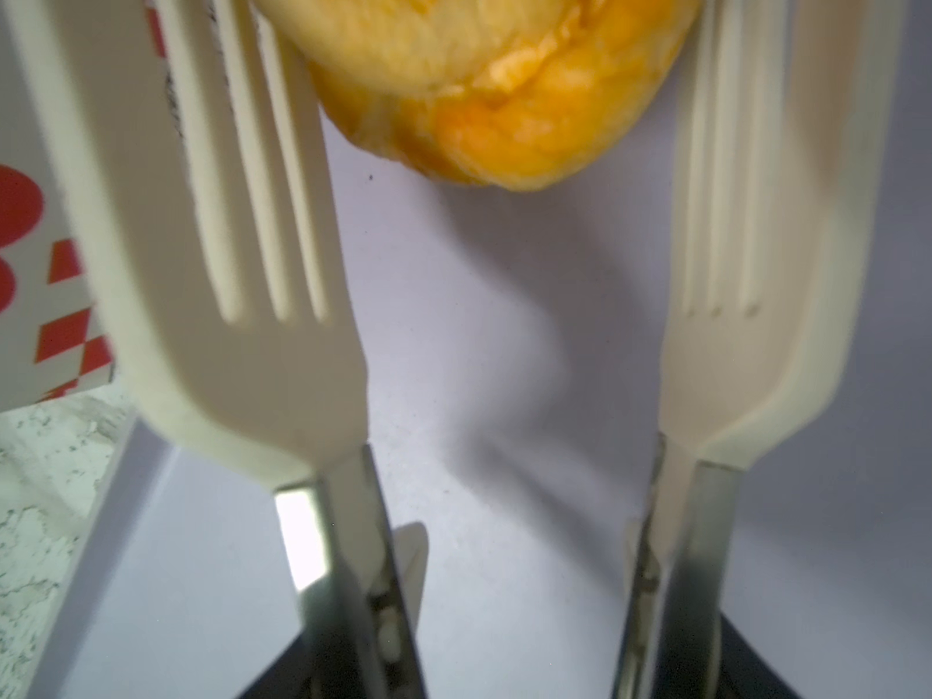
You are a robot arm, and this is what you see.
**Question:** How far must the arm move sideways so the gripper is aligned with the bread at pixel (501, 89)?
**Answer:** 4 mm left.

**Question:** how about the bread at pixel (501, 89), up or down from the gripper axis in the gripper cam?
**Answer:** Up.

